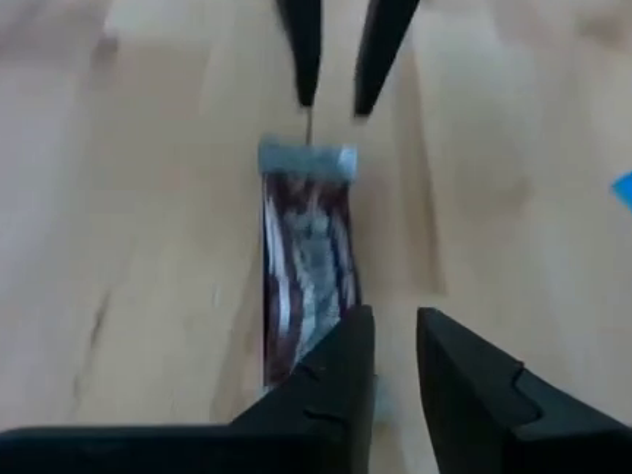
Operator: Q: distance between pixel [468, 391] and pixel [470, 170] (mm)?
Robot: Around 119 mm, point to point.
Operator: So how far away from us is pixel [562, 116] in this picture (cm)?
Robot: 19.3 cm or so.
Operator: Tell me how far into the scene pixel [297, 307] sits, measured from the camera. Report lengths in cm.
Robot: Around 13.0 cm.
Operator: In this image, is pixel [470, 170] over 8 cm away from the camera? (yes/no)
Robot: yes
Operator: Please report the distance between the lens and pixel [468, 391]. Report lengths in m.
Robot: About 0.070 m.
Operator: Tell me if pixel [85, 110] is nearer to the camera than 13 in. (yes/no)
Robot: yes
